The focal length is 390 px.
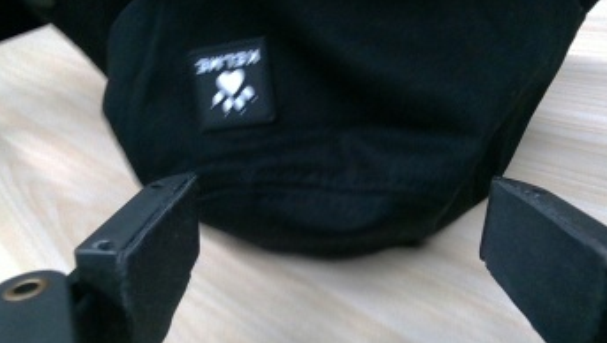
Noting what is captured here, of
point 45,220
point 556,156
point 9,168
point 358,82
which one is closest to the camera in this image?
point 358,82

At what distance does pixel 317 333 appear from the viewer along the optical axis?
0.486 feet

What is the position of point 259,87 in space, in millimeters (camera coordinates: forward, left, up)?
(143, 16, 31)

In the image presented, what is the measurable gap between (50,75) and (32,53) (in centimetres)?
10.7

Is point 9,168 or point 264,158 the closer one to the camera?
point 264,158

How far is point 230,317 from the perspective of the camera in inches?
6.27

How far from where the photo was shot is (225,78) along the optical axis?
5.69 inches

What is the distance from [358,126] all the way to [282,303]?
3.11 inches

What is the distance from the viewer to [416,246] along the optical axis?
0.561ft

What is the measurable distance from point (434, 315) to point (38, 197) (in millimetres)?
243

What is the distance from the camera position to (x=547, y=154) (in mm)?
203

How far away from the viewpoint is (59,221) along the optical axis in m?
0.223

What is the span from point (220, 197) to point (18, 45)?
1.843ft

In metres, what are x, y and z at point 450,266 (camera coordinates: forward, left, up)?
(0.161, -0.061, -0.040)

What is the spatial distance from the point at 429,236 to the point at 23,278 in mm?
152

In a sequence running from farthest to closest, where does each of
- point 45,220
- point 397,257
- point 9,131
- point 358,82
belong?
point 9,131, point 45,220, point 397,257, point 358,82

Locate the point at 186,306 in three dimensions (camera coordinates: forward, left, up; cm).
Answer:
(16.6, 5.0, -5.8)

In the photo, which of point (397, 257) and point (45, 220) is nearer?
point (397, 257)

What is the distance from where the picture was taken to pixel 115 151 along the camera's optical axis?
0.890 feet

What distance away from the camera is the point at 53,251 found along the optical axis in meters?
0.204

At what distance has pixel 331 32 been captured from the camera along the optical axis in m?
0.136

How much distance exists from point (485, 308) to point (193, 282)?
0.401 ft

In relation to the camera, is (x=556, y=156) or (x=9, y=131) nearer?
(x=556, y=156)
